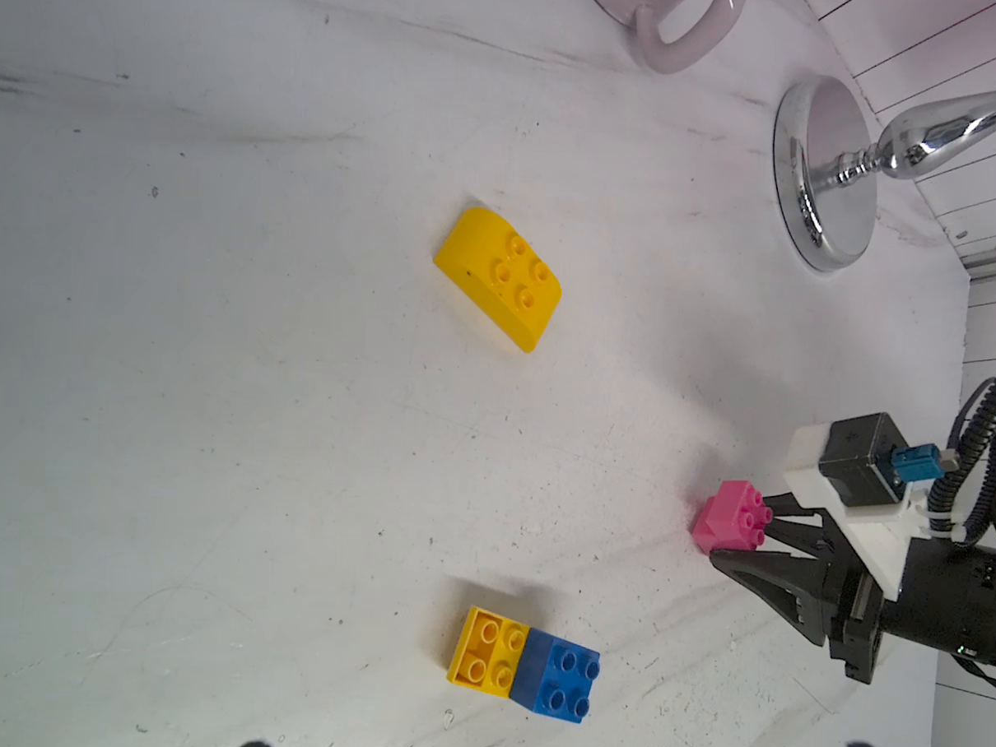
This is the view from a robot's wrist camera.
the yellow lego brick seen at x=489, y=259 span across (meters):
0.036
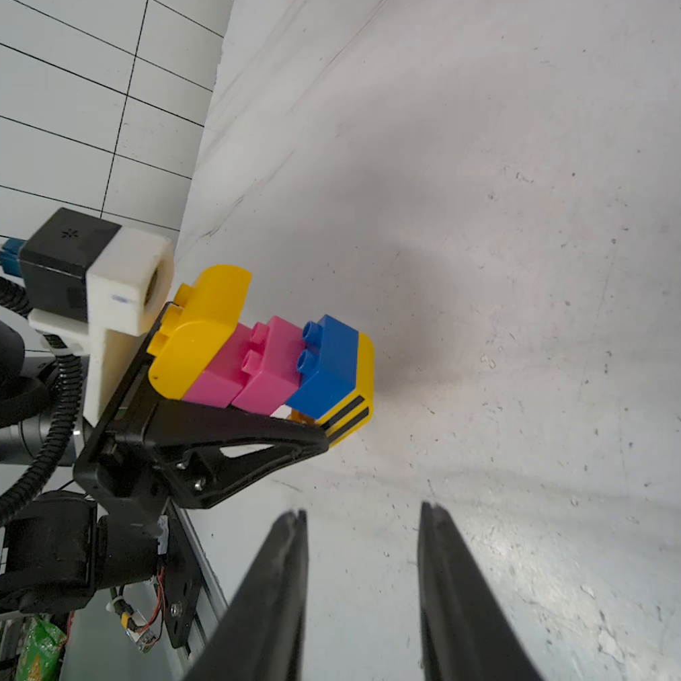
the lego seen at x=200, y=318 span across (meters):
0.029
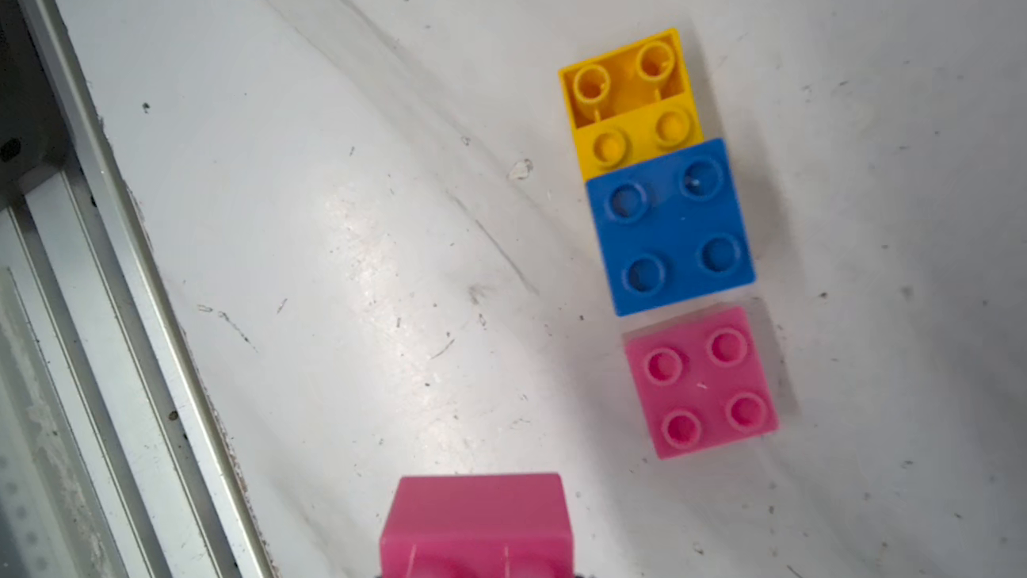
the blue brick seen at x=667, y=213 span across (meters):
0.030
